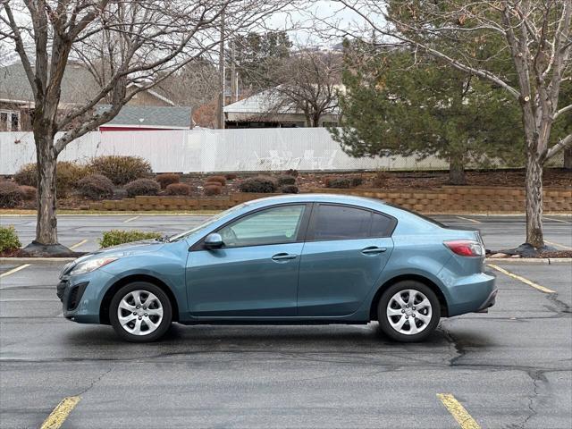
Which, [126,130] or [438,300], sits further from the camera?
[126,130]

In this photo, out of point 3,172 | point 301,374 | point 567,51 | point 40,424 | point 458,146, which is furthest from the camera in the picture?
point 3,172

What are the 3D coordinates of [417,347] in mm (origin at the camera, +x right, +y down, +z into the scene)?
(1343, 1352, 7309)

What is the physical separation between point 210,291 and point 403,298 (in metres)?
1.98

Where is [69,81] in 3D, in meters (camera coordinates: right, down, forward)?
(-13.80, -8.45, 45.69)

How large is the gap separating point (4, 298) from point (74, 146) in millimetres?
26227

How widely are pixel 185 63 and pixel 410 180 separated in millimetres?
18456

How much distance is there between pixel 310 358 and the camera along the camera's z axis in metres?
6.89

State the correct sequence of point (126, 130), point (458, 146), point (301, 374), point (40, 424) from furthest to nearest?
point (126, 130) → point (458, 146) → point (301, 374) → point (40, 424)

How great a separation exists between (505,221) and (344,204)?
17.8 meters

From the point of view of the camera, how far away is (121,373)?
252 inches

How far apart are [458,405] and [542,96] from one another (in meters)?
10.1

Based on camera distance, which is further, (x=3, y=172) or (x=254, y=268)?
(x=3, y=172)

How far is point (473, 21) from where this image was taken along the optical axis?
17.0 m

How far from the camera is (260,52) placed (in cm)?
1571

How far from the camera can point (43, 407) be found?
5496 mm

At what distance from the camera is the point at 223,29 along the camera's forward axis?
13.7 m

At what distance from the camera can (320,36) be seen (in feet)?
46.3

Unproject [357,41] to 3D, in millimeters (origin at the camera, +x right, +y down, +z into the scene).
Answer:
(1553, -3733, 15484)

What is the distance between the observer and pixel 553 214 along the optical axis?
26797mm

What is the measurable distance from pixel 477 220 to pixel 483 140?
117 inches

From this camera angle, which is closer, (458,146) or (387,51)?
(387,51)

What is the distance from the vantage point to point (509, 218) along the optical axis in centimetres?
2522
